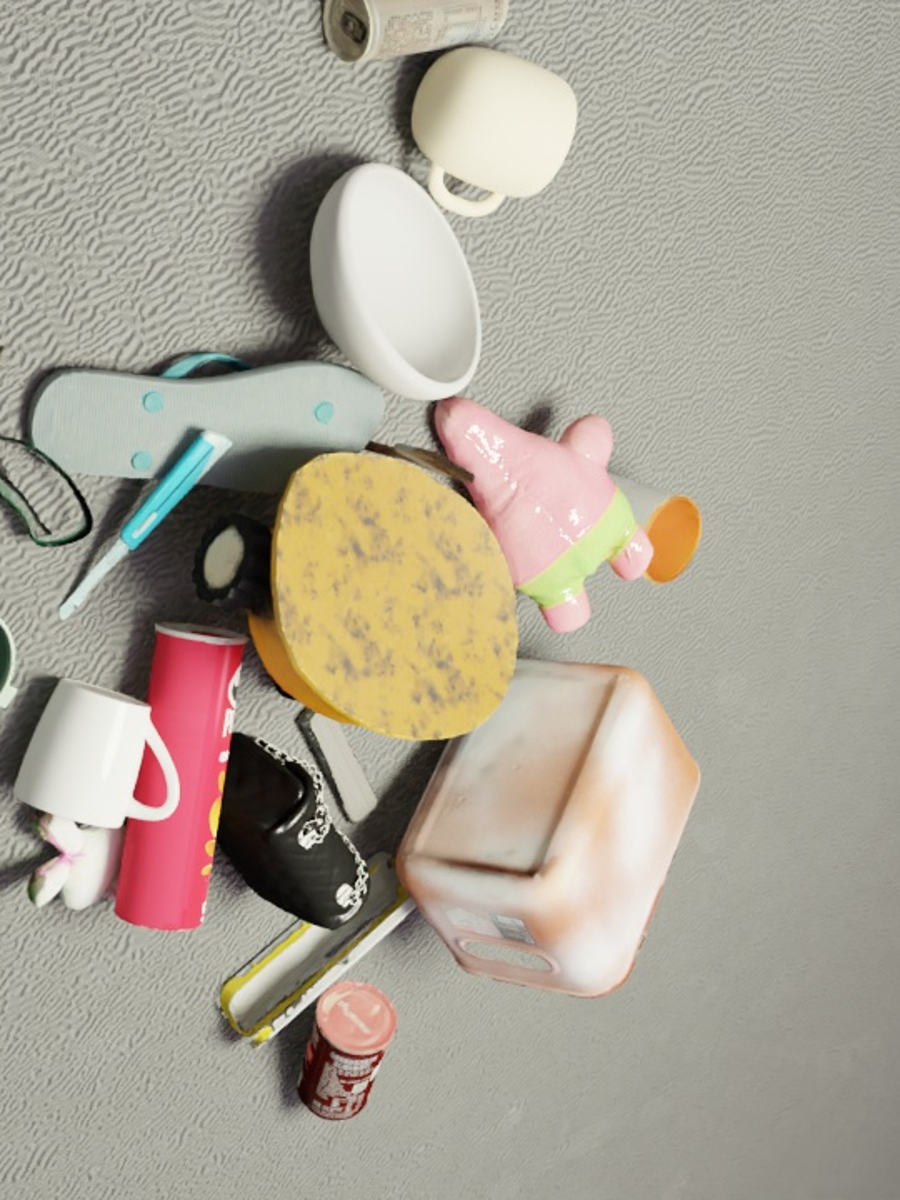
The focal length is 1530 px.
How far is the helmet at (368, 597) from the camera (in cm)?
114.1
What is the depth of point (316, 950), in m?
1.319
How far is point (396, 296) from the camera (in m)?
1.090
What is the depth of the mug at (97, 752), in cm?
109.2
